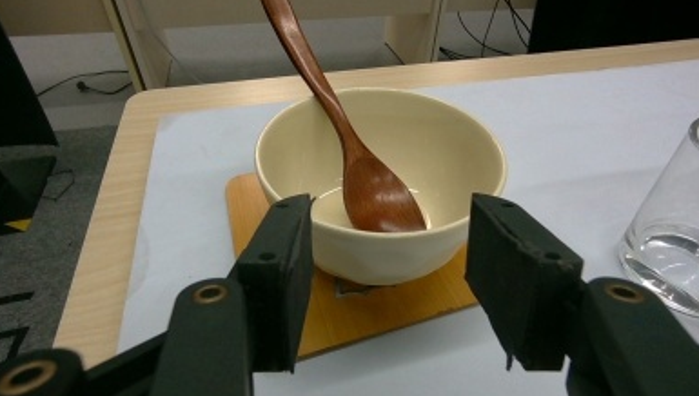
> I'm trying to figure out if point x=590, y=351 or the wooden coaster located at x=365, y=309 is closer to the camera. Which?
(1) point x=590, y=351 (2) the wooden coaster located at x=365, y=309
1
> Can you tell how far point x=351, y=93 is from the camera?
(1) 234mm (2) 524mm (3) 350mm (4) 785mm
1
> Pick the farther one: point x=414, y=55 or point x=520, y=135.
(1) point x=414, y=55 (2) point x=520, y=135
1
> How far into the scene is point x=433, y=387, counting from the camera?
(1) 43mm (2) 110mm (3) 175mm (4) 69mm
3
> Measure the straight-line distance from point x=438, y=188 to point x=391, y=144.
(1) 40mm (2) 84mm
1
